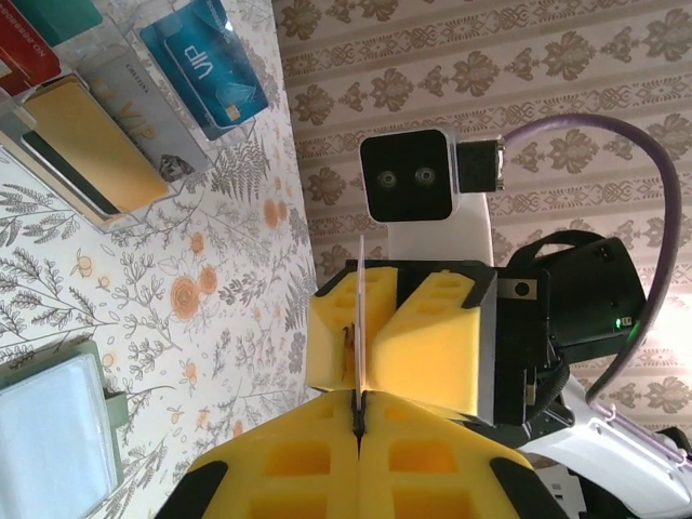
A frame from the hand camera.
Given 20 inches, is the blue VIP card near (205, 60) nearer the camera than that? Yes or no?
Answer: Yes
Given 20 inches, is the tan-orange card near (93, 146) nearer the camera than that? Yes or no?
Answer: Yes
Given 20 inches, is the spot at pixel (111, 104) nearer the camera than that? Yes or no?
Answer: Yes
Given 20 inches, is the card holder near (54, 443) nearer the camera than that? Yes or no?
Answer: Yes
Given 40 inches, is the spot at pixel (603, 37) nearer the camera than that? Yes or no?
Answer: Yes
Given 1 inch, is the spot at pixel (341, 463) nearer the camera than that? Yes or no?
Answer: No
